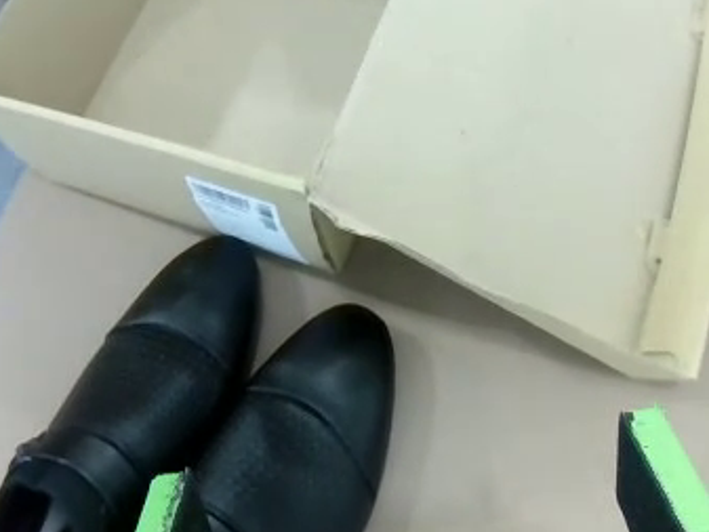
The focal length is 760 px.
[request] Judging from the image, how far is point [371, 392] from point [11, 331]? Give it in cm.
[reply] Just about 23.6 centimetres.
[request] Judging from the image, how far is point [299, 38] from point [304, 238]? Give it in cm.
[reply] Just about 18.1 centimetres.
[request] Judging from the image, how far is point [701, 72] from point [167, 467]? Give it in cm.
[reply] Just about 40.7 centimetres.
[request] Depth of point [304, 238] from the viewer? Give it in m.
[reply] 0.387 metres.
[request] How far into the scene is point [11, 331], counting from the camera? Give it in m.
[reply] It's roughly 0.453 metres from the lens.
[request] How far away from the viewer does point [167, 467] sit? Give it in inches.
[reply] Point [167, 467] sits about 13.9 inches away.
